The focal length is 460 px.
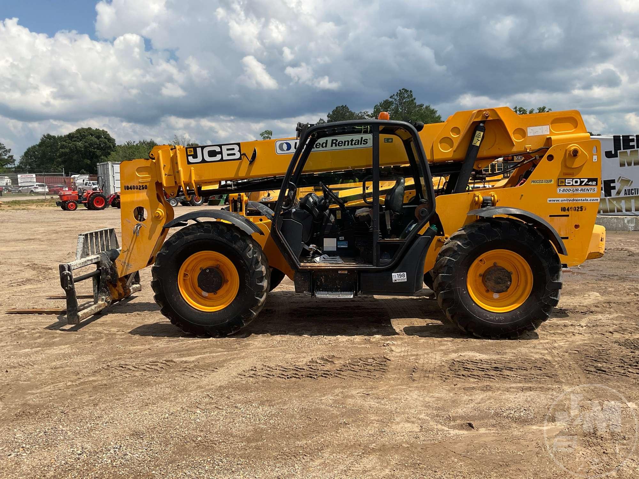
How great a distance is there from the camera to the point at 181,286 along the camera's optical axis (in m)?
5.29

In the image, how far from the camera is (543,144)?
5.31m

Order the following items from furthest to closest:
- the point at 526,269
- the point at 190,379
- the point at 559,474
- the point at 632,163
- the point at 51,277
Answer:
the point at 632,163, the point at 51,277, the point at 526,269, the point at 190,379, the point at 559,474

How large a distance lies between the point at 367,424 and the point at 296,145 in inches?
135

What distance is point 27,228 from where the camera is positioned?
17.4 metres

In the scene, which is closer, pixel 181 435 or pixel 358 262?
pixel 181 435

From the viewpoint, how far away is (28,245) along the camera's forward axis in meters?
13.1

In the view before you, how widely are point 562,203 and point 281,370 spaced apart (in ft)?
11.4

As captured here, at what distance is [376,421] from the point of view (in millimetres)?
3324

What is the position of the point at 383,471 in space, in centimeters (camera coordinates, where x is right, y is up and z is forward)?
(38, -138, 276)

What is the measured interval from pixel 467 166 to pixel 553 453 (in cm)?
333

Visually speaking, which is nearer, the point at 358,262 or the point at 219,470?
the point at 219,470

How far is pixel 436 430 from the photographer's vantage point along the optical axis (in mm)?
3178

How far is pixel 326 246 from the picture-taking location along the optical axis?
18.2ft

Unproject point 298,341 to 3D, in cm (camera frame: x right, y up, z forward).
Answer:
(-22, -110, 503)

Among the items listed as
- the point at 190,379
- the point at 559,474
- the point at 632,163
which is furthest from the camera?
the point at 632,163

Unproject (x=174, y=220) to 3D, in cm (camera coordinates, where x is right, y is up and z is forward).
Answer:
(-167, 22, 537)

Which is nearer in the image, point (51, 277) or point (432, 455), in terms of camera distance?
point (432, 455)

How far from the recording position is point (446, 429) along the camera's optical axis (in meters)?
3.19

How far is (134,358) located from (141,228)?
183cm

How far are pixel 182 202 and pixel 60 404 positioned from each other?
3.10m

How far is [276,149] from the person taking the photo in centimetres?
564

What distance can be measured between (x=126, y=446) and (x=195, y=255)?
8.34 ft
